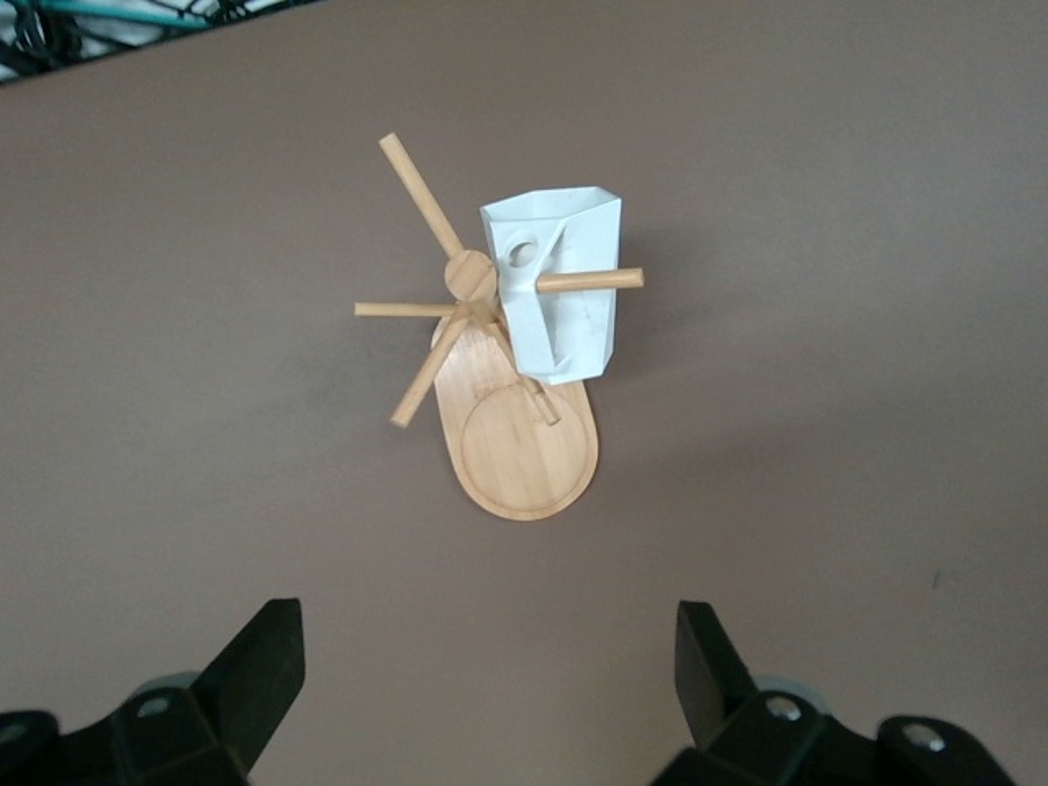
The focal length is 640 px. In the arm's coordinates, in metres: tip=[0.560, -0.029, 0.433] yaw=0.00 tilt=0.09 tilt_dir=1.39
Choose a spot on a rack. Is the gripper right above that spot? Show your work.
Rack: pixel (524, 451)
Spot straight below the gripper: (512, 465)
Gap right in the image ≈ 0.011 m
Gap up in the image ≈ 0.014 m
Image right, in the arm's axes = (cos(yaw), sin(yaw)) = (cos(0.00), sin(0.00)) = (1.000, 0.000)
Image up, in the arm's axes = (-sin(yaw), cos(yaw)) = (0.000, 1.000)
Move = gap right × image right + gap up × image up = 0.011 × (1.000, 0.000) + 0.014 × (0.000, 1.000) = (0.011, 0.014) m
Target = tip + move = (0.560, -0.029) + (0.011, 0.014) = (0.571, -0.015) m
Length of the move = √(0.011² + 0.014²) = 0.018 m
Lined up (within 0.02 m)? 0.018 < 0.02, so yes
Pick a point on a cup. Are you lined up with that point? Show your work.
Cup: pixel (565, 302)
Spot straight below the gripper: (512, 465)
Gap right in the image ≈ 0.035 m
Gap up in the image ≈ 0.116 m
Image right, in the arm's axes = (cos(yaw), sin(yaw)) = (cos(0.00), sin(0.00)) = (1.000, 0.000)
Image up, in the arm's axes = (-sin(yaw), cos(yaw)) = (0.000, 1.000)
Move = gap right × image right + gap up × image up = 0.035 × (1.000, 0.000) + 0.116 × (0.000, 1.000) = (0.035, 0.116) m
Target = tip + move = (0.560, -0.029) + (0.035, 0.116) = (0.595, 0.087) m
Length of the move = √(0.035² + 0.116²) = 0.121 m
Lined up (within 0.02 m)? 0.121 ≥ 0.02, so no
